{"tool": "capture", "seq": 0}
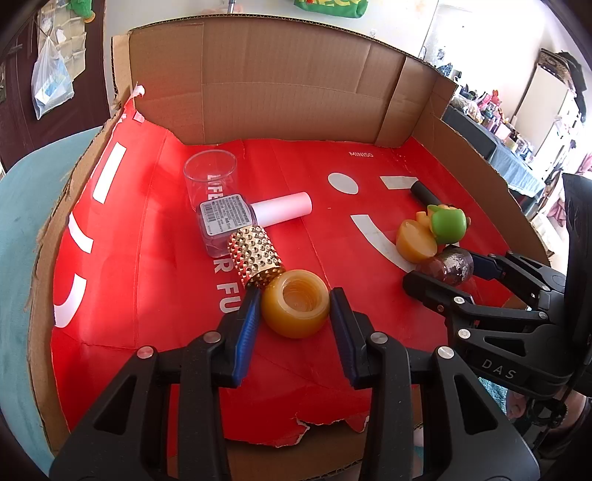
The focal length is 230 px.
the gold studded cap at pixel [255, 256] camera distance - 0.121 m
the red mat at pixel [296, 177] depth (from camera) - 0.201 m
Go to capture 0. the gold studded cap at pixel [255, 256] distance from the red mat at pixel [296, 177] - 0.104 m
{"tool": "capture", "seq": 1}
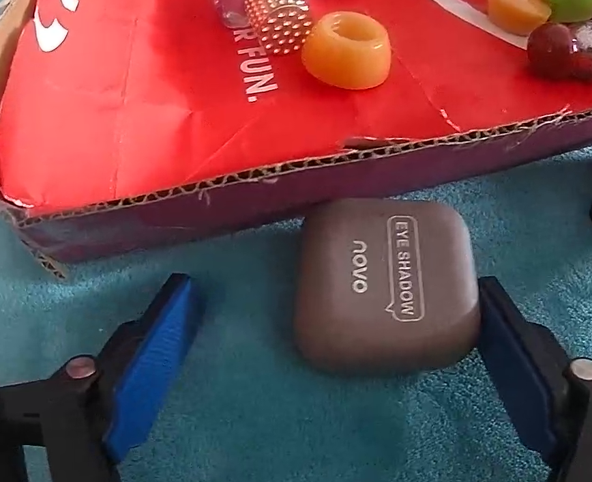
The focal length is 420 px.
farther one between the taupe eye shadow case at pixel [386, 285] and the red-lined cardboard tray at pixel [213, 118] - the red-lined cardboard tray
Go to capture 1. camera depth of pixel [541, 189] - 0.136 m
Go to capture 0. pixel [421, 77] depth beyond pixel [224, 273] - 0.067 m
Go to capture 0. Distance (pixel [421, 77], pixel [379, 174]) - 0.149 m
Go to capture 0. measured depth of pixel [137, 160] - 0.141 m
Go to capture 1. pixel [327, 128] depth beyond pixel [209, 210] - 0.042 m
